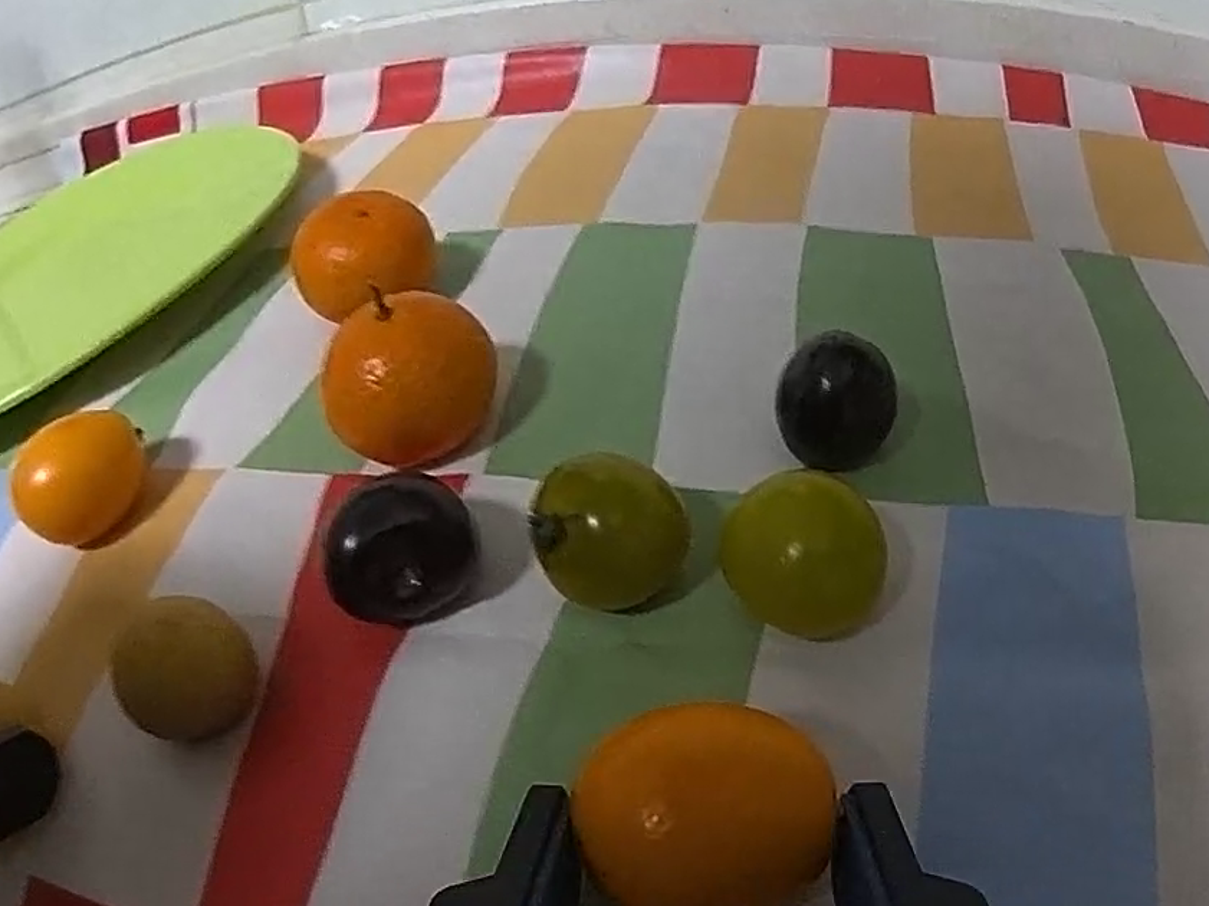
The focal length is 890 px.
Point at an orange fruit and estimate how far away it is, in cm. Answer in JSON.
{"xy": [705, 816], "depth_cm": 10.4}
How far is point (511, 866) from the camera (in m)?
0.098
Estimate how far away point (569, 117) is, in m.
0.328
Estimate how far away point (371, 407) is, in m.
0.175
